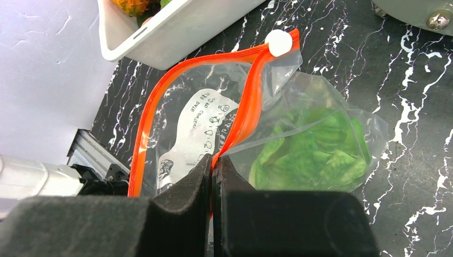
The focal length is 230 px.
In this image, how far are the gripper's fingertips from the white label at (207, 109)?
approximately 5.5cm

